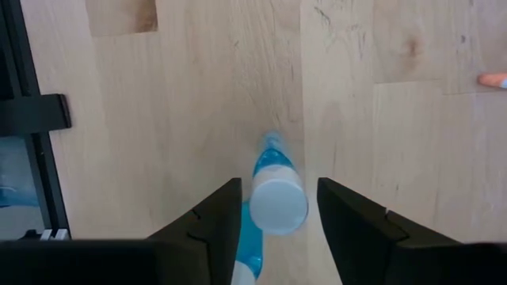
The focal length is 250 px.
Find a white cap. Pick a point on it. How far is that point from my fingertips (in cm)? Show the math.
Where the fingertips would meet: at (279, 186), depth ≈ 10.9 cm
White cap: at (279, 202), depth ≈ 9.5 cm
Forward = object depth - fingertip depth = 9.5 - 10.9 = -1.4 cm
Right of the fingertips ≈ -0.1 cm
Down from the fingertips ≈ 0.4 cm
Total distance = sqrt(forward^2 + right^2 + down^2) = sqrt((-1.4)^2 + (-0.1)^2 + 0.4^2) = 1.5 cm
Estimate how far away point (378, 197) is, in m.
0.188
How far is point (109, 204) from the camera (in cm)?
19.8
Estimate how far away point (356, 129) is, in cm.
18.0
